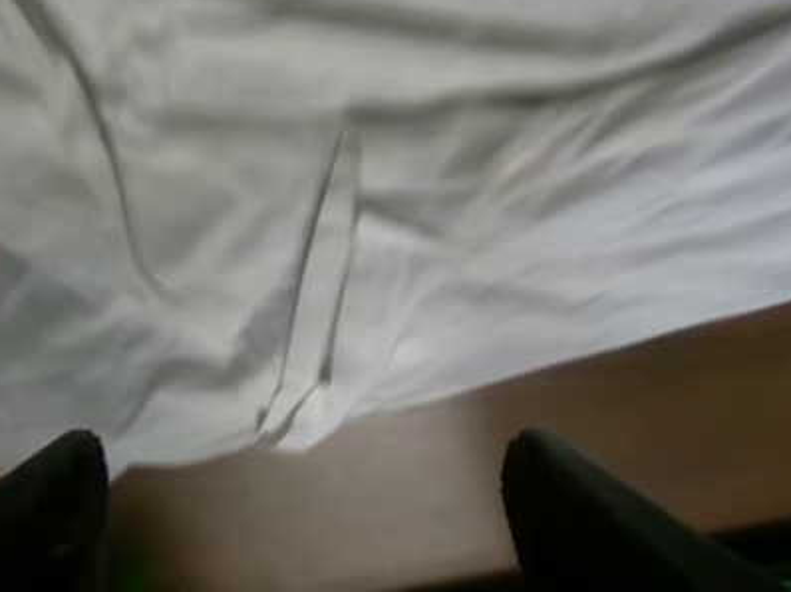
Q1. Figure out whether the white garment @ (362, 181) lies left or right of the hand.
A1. Right, no doubt.

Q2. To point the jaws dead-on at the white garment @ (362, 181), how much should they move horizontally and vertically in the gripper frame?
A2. You'd move 25 millimeters to the right and 33 millimeters down.

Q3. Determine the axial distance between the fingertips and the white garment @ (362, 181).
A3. 198 millimeters in the pointing direction.

